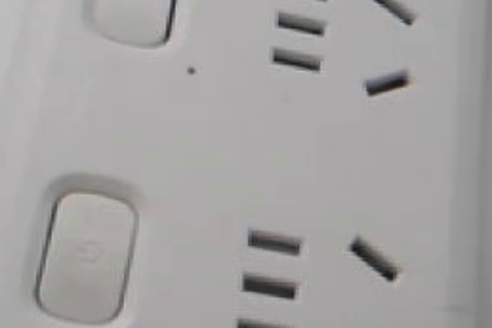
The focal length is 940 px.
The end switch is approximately 11 millimetres in width.
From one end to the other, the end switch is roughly 18 millimetres.
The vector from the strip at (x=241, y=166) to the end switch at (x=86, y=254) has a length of 25 millimetres.
